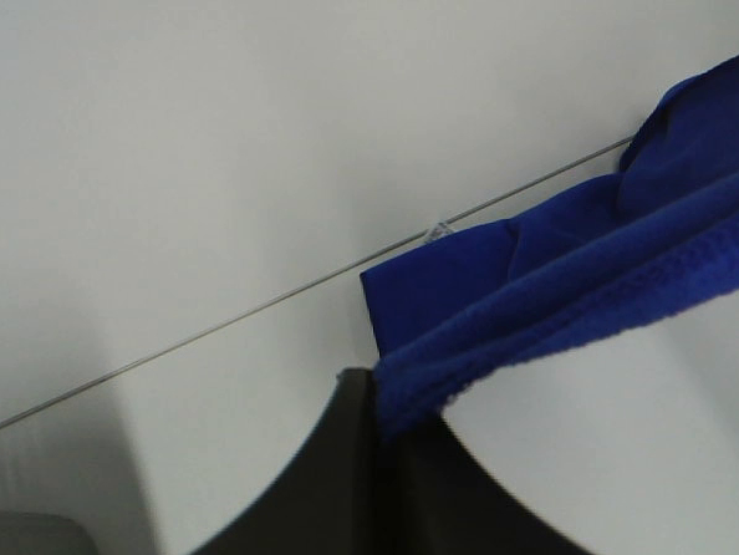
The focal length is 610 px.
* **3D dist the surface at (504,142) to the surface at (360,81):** 13.7 centimetres.
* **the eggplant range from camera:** Not in the image.
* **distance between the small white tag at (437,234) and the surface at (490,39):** 19.4 centimetres.
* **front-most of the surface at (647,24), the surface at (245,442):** The surface at (245,442).
